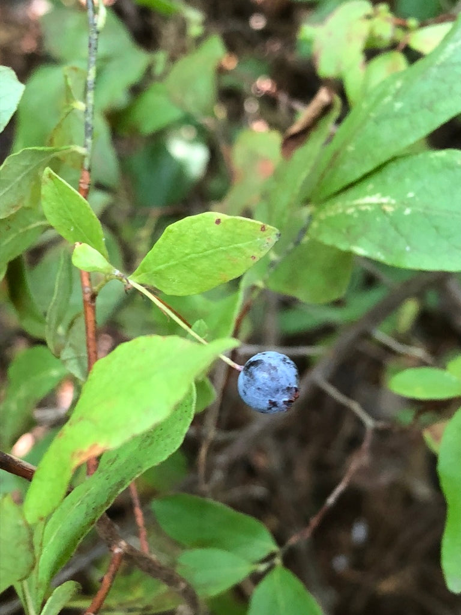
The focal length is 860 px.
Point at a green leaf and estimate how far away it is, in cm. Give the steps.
Position in the image: (119, 407)
Endpoints: (24, 505), (233, 340)
Size in the image = sqrt((233 - 24)**2 + (505 - 340)**2) = 266 px
Actual size ~ 2.7 cm
Depth = focal length * actual size / size in the image = 860 * 2.7 / 266 = 8.7 cm
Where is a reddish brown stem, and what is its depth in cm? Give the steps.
Position in the image: (138, 518)
Endpoints: (132, 481), (146, 552)
Size in the image = sqrt((146 - 132)**2 + (552 - 481)**2) = 72 px
Actual size ~ 1.0 cm
Depth = focal length * actual size / size in the image = 860 * 1.0 / 72 = 11.9 cm
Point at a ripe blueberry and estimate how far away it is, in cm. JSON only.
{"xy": [269, 382], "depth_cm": 10.6}
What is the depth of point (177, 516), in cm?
15.2
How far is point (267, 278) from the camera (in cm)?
14.6
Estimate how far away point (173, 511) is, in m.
0.153
